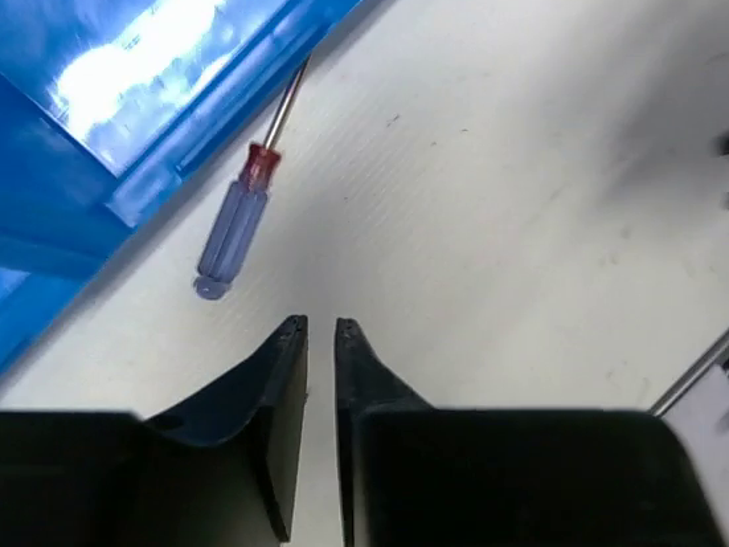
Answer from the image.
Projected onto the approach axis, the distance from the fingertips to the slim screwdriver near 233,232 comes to eighty-two millimetres.
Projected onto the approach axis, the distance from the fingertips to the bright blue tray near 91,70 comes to one hundred twelve millimetres.
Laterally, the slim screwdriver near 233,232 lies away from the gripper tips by forty-three millimetres to the left.
